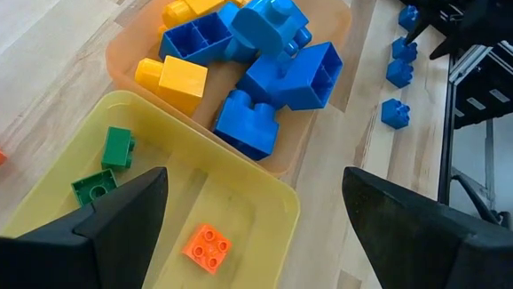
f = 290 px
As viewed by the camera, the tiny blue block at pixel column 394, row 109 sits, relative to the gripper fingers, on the right.
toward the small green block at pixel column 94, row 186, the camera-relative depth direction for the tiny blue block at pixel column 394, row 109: closer
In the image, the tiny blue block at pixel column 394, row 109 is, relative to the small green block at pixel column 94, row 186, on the right.
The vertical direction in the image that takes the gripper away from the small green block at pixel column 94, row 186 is up.
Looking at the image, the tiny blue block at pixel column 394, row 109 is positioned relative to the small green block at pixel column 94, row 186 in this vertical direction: up.
